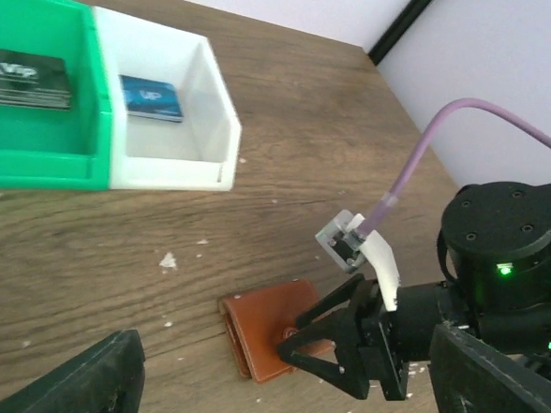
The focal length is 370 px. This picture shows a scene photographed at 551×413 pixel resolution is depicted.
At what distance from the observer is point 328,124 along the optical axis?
61.5 centimetres

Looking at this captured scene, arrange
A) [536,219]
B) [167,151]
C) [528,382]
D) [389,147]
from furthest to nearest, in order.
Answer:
[389,147], [167,151], [536,219], [528,382]

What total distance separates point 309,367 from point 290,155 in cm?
30.3

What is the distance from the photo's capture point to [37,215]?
307 millimetres

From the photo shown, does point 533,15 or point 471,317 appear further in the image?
point 533,15

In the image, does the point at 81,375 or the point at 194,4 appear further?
the point at 194,4

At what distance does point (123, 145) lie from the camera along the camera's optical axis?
31.5cm

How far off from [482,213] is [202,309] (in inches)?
9.49

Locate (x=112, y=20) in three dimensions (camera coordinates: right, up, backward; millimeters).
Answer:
(-163, 187, -375)

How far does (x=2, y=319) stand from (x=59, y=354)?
45 millimetres

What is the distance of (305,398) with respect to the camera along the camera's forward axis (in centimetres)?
33.2

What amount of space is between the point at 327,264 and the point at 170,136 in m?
0.238

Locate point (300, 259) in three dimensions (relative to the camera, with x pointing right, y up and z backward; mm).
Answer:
(29, -62, -420)

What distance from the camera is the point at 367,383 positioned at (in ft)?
0.867

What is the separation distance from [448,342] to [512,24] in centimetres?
81.7

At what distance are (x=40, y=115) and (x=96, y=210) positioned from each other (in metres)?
0.116

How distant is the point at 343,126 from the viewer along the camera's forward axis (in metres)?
0.636

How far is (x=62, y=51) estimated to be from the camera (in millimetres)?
381

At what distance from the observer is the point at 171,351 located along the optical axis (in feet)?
0.982

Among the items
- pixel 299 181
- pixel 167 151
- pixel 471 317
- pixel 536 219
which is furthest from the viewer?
pixel 299 181

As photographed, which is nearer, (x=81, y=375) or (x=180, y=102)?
(x=81, y=375)

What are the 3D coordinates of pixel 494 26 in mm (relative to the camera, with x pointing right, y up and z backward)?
(427, 351, -707)

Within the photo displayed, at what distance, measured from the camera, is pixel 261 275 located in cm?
38.4
